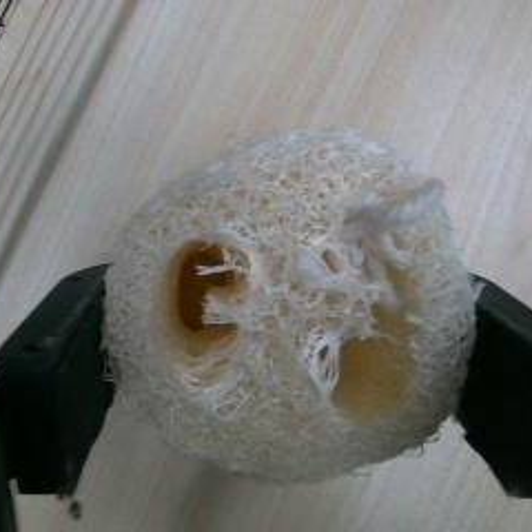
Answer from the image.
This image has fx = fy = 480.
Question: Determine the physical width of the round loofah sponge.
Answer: ~2.0 inches.

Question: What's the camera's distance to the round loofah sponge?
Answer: ~2.6 inches.

